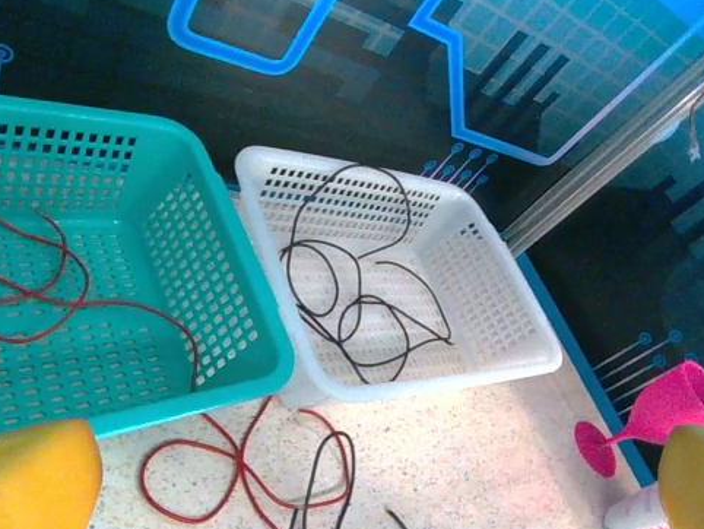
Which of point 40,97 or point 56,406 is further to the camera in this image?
point 40,97

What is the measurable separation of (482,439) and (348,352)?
187mm

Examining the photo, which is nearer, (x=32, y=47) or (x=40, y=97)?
(x=32, y=47)

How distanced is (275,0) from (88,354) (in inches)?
13.22

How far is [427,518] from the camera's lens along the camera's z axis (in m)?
0.53

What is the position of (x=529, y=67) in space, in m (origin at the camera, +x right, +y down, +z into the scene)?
(0.215, -0.238, 0.672)

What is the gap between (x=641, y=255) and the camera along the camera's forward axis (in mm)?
825

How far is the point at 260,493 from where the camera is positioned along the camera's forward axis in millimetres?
455

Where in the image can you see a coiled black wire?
(355,291)

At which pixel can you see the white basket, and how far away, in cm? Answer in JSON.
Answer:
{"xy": [487, 262], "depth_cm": 69.7}

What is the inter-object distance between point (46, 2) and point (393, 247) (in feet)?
1.49

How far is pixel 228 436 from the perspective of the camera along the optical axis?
46.4cm

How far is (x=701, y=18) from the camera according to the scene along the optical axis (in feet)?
2.25

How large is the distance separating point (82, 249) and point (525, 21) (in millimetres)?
506

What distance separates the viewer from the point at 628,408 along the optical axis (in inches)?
32.50

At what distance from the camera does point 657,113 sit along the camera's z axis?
0.79 m

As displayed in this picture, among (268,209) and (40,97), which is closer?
(40,97)

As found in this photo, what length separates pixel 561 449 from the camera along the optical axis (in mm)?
697

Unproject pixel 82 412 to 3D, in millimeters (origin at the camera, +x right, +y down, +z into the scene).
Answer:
(-192, 106, 413)
